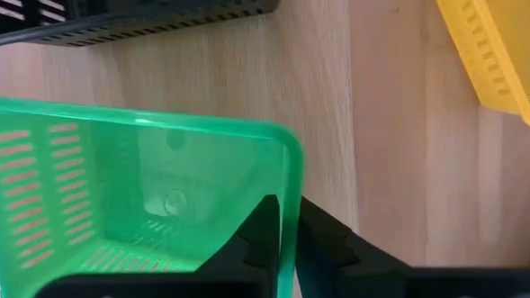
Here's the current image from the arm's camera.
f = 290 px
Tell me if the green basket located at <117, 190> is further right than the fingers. no
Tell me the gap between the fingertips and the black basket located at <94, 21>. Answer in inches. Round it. 6in
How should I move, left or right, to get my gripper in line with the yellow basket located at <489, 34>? right
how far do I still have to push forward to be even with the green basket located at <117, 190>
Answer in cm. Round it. 8cm
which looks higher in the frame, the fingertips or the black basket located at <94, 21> the black basket located at <94, 21>
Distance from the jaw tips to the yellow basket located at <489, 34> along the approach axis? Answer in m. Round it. 0.07m
